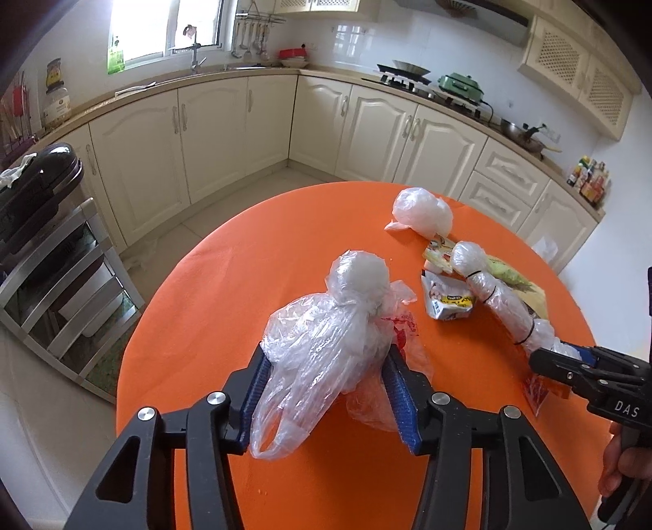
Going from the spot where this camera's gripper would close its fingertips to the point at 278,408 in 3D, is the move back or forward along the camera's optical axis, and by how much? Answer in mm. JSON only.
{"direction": "back", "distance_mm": 44}

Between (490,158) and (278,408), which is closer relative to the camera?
(278,408)

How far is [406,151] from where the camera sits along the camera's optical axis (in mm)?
1217

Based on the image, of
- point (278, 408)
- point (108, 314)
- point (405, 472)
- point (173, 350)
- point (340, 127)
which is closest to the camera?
point (278, 408)

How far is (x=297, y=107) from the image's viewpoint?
52.75 inches

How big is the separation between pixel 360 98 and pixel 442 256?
137.3 centimetres

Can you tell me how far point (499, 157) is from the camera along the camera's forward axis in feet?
3.10

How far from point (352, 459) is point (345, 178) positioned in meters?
1.62

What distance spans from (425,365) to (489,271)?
116 millimetres

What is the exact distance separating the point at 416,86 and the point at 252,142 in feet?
3.27

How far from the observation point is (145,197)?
902 millimetres

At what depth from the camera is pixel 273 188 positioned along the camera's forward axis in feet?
4.98

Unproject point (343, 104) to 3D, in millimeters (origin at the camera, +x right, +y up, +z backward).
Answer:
(98, 1040, -1205)

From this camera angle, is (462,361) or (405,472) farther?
(462,361)

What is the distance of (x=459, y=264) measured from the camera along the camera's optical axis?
0.19 m

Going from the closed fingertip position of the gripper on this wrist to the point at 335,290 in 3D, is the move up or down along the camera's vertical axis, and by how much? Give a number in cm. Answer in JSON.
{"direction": "up", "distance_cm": 3.4}

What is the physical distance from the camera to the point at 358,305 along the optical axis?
4.18 inches

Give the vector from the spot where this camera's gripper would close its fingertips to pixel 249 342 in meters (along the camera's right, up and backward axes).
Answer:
(-0.048, 0.001, -0.023)

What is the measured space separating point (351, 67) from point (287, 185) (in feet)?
3.55

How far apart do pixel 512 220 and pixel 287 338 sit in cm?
146.9

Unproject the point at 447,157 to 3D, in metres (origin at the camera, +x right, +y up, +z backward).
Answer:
(0.623, 0.672, -1.115)

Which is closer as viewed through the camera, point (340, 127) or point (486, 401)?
point (486, 401)

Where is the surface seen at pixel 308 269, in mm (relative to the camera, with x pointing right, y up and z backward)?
(-14, 14, -200)

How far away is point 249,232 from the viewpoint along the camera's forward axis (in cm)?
22.0

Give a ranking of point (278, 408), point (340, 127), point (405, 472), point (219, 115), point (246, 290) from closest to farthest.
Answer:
point (278, 408)
point (405, 472)
point (246, 290)
point (219, 115)
point (340, 127)

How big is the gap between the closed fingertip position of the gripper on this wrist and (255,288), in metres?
0.08

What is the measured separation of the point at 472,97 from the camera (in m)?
0.90
